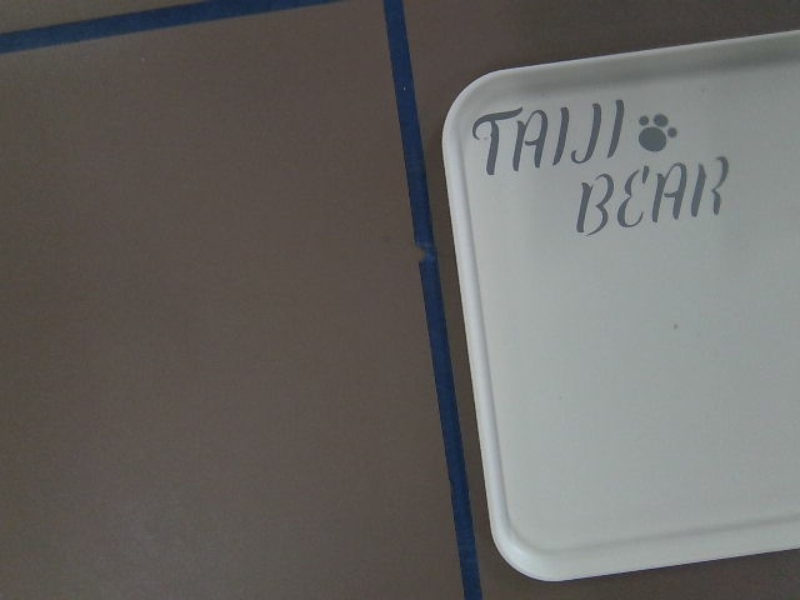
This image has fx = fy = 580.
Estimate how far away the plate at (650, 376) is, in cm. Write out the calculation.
Actual size ≈ 27.4 cm
Edges: (616, 55), (681, 564)
Size in pixels = √((681 − 616)² + (564 − 55)²) = 513 px
Distance = focal length × actual size ÷ size in pixels = 580 × 27.4 ÷ 513 = 31.0 cm
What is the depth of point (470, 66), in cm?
29.9
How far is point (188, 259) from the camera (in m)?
0.31
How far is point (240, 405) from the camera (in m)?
0.32
